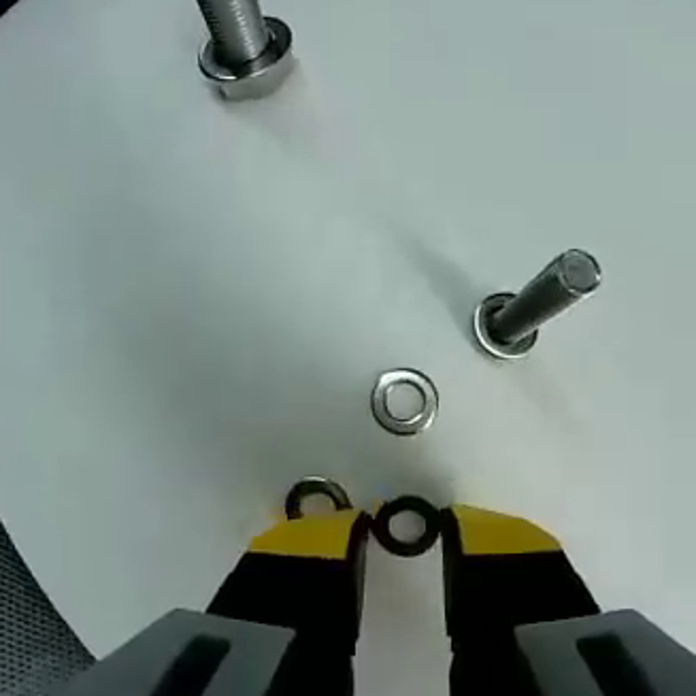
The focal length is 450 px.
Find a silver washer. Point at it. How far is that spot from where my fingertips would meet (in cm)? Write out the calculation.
Where the fingertips would meet: pixel (419, 497), depth ≈ 12.8 cm
Silver washer: pixel (403, 403), depth ≈ 13.0 cm
Forward = object depth − fingertip depth = 13.0 − 12.8 = 0.2 cm
Right of the fingertips ≈ -0.5 cm
Down from the fingertips ≈ -2.9 cm
Total distance = √(forward² + right² + down²) = √(0.2² + (-0.5)² + (-2.9)²) = 2.9 cm
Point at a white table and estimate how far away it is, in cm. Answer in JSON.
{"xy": [675, 81], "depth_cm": 15.8}
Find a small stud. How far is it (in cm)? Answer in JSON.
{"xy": [537, 305], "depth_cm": 9.2}
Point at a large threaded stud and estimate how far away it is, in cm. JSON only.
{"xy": [233, 11], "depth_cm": 11.5}
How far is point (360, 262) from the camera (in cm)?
13.9
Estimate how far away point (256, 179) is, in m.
0.146
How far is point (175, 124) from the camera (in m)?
0.153
